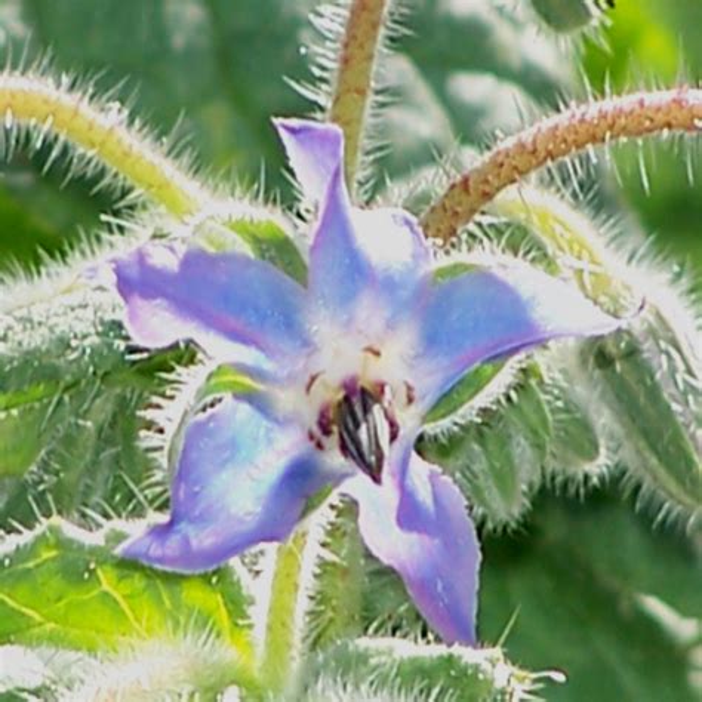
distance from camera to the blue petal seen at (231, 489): 7.7 in
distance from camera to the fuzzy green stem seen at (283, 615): 8.1 in
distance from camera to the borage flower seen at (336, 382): 8.0 in
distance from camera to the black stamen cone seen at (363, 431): 7.8 in
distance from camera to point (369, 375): 8.0 in
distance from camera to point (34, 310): 9.0 in
